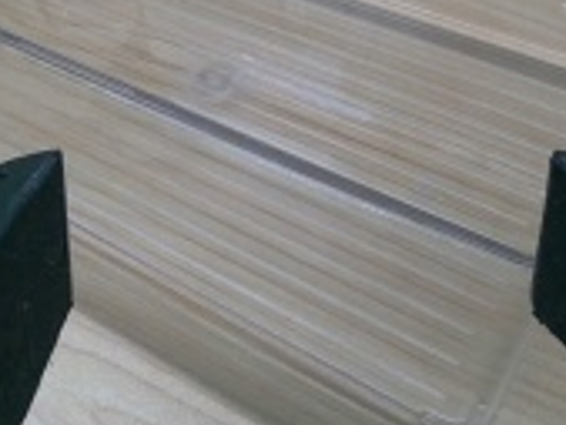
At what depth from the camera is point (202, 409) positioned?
190 mm

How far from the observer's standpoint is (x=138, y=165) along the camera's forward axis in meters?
0.241

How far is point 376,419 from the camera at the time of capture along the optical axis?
188 millimetres

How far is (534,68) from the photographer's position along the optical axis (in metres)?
0.269

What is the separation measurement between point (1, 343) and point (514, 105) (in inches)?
8.63

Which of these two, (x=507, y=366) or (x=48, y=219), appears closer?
(x=48, y=219)

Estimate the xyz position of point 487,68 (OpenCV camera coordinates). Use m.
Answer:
(0.075, -0.053, 0.270)

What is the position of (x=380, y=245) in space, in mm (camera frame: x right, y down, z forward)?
(29, 10, 222)

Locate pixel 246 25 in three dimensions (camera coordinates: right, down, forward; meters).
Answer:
(-0.015, -0.075, 0.287)

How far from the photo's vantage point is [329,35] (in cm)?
28.2

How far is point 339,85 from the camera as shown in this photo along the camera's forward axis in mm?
265

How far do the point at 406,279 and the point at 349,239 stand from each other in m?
0.021

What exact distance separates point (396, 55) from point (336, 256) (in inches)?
3.77

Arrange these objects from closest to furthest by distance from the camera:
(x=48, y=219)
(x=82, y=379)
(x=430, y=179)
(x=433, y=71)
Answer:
(x=48, y=219)
(x=82, y=379)
(x=430, y=179)
(x=433, y=71)

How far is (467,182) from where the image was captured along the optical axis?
0.237 meters

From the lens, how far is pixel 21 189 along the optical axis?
0.277 feet

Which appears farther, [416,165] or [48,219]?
[416,165]

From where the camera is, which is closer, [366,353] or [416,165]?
[366,353]

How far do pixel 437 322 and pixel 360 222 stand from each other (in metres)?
0.039

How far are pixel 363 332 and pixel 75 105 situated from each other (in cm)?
13.3

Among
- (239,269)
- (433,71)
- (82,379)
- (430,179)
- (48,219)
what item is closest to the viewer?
(48,219)

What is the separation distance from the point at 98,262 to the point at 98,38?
0.108 metres

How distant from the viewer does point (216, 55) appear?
276 millimetres
